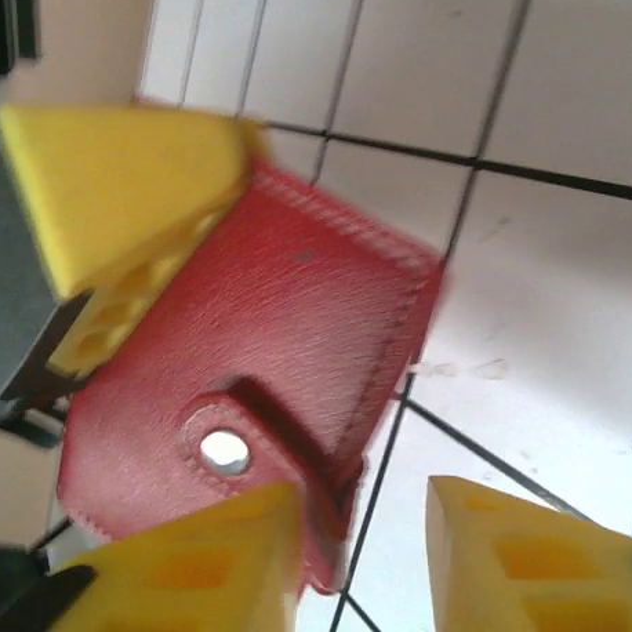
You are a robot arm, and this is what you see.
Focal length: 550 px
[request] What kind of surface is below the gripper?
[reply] White tiles with dark grout lines
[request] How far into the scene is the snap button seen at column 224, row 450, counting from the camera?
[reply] Approximately 10.5 cm
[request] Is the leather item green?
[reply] No, it's red.
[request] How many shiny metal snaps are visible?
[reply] There is one shiny metal snap.
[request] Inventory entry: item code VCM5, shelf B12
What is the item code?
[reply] VCM5
